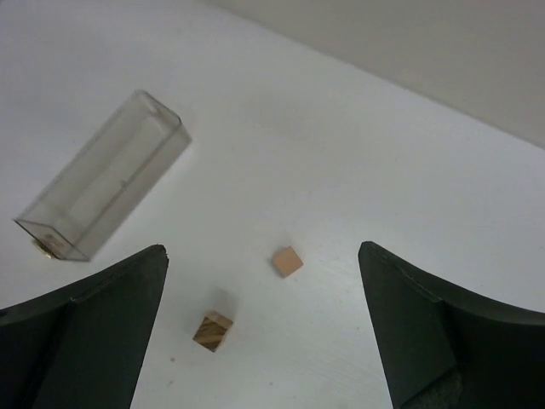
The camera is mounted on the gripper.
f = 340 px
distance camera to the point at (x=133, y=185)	46.7 centimetres
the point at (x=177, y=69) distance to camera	50.3 centimetres
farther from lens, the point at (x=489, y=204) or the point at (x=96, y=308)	the point at (x=489, y=204)
